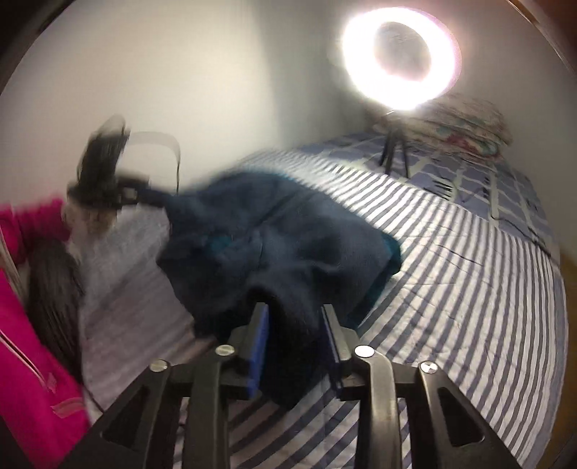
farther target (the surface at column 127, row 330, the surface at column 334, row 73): surface at column 334, row 73
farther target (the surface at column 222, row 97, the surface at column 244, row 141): surface at column 244, row 141
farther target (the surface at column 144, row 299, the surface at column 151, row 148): surface at column 151, row 148
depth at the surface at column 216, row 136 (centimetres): 62.2
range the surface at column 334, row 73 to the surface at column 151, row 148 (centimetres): 81.9
